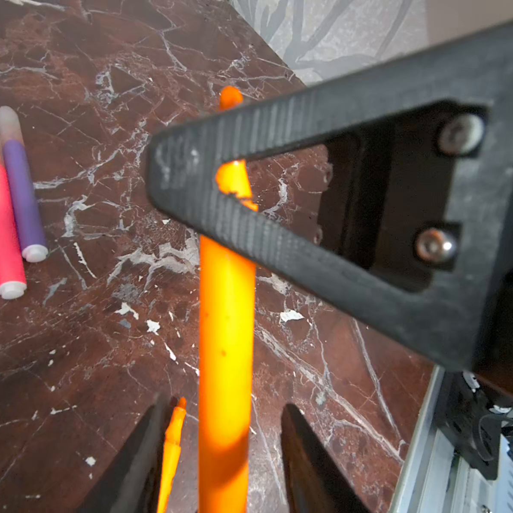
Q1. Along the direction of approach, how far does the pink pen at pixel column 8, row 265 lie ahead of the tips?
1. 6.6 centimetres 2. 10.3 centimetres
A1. 2

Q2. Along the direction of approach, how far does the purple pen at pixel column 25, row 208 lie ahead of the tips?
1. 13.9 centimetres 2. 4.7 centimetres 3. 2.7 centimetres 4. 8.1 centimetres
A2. 1

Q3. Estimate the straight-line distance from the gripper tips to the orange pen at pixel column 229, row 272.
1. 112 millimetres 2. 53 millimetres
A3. 2

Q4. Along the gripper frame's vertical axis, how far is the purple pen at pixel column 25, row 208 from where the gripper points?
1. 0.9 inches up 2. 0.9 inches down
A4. 1

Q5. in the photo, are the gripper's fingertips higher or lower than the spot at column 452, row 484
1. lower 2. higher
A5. 2

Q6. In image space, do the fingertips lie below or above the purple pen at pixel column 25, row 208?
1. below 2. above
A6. 1

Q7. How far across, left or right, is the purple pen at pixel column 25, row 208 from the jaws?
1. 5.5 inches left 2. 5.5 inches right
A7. 1

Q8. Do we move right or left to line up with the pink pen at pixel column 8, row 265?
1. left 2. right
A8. 1

